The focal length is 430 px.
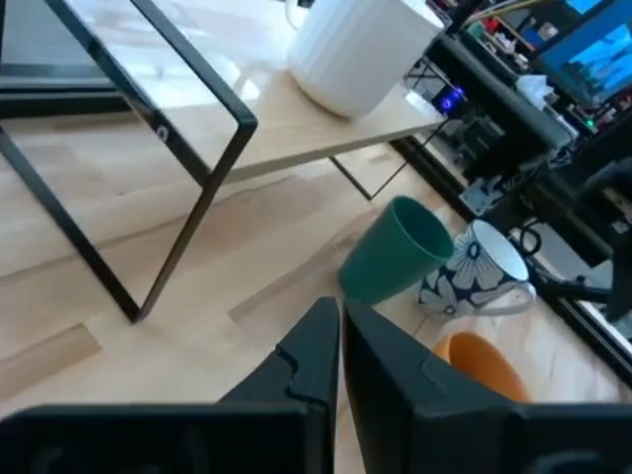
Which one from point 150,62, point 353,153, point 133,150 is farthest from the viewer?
point 353,153

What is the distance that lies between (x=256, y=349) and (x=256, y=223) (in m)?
0.119

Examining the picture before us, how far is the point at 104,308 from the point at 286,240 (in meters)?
0.166

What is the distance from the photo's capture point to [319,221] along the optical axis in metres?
0.420

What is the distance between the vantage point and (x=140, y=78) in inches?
7.90

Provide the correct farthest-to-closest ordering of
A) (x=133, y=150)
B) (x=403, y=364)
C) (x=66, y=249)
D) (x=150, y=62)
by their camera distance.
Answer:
(x=133, y=150) → (x=66, y=249) → (x=150, y=62) → (x=403, y=364)

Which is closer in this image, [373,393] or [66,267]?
[373,393]

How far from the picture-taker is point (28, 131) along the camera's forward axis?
304mm

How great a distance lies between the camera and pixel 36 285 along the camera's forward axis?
0.243m

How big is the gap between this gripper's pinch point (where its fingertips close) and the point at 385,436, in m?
0.042

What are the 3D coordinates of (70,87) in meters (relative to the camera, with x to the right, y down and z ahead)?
(-0.207, -0.126, 0.351)

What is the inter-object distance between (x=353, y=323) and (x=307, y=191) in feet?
1.177

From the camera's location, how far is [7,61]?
33.1 centimetres

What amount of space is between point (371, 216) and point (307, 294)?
0.516ft

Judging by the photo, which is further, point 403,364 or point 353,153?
point 353,153

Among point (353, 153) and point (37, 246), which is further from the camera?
point (353, 153)

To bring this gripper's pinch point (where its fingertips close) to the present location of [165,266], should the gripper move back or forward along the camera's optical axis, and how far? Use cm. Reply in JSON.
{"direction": "forward", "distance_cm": 12.4}

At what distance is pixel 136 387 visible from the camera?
239mm

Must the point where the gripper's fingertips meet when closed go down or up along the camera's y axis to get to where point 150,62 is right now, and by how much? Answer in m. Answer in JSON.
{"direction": "up", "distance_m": 0.104}

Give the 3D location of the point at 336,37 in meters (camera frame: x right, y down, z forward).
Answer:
(0.013, -0.130, 0.280)

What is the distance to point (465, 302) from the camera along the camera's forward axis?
1.510ft

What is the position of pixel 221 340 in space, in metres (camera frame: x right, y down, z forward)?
(-0.064, 0.070, 0.287)

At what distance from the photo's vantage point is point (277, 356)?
0.073 metres

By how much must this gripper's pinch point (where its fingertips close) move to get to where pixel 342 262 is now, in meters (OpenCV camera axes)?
(0.018, 0.004, 0.287)

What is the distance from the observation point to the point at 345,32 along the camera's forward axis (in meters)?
0.277

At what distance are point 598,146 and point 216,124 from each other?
23.14 inches

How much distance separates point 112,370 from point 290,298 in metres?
0.143
